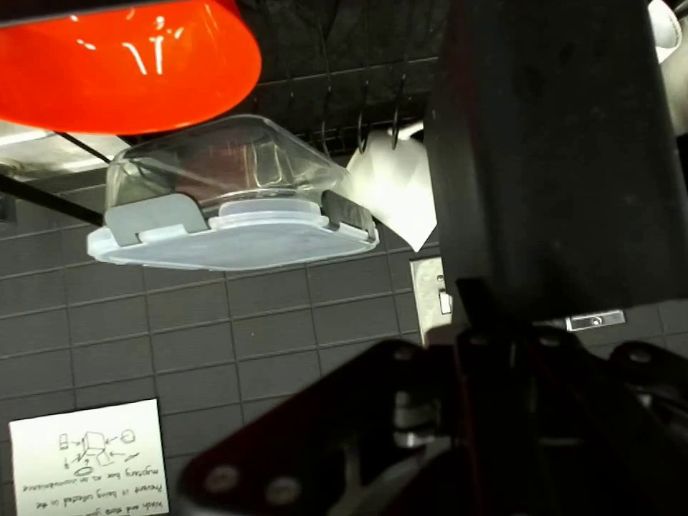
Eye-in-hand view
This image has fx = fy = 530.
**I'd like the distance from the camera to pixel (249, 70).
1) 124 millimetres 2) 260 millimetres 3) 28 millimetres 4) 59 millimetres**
2)

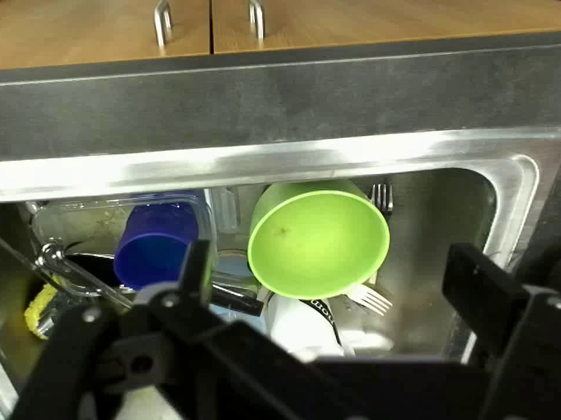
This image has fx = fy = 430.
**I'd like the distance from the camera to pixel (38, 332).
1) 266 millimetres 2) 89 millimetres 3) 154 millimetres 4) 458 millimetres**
4)

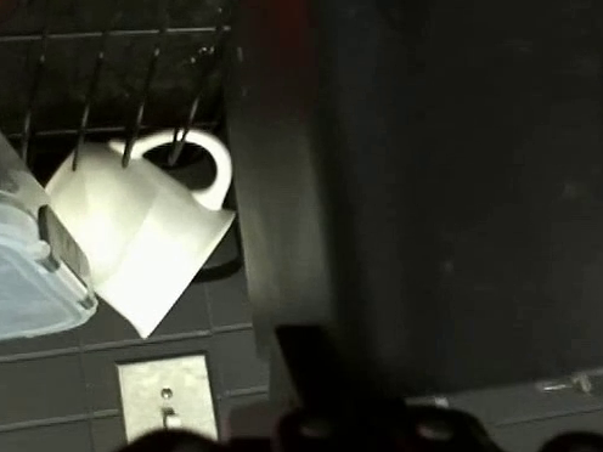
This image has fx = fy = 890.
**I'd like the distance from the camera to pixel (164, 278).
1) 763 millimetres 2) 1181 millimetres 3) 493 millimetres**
3)

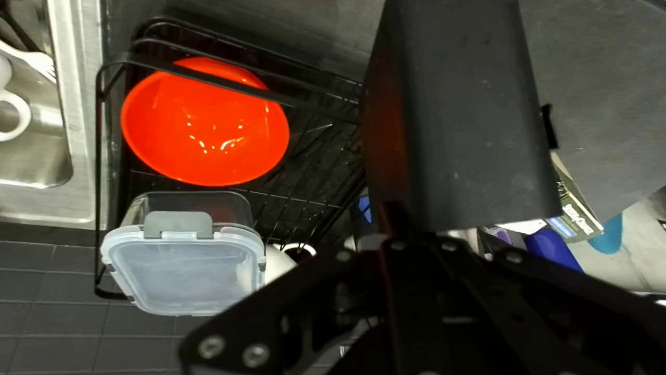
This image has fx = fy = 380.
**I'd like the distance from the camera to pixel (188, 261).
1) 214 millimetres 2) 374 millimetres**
2)

